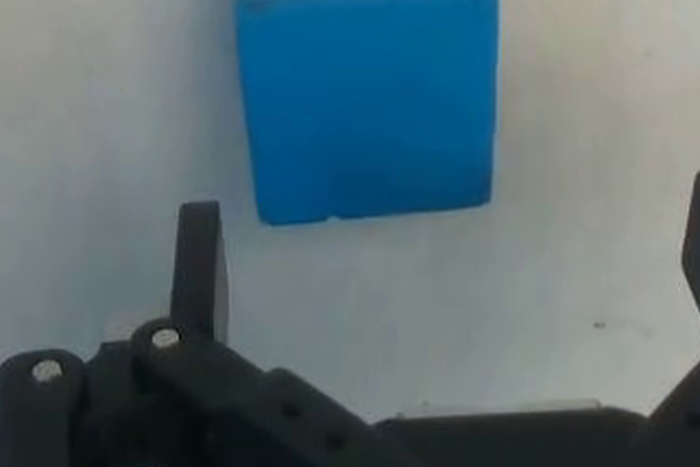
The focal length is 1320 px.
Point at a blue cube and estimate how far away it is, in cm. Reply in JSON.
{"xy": [367, 51], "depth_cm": 25.2}
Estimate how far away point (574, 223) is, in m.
0.341
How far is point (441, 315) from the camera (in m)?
0.359
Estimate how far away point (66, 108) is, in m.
0.313
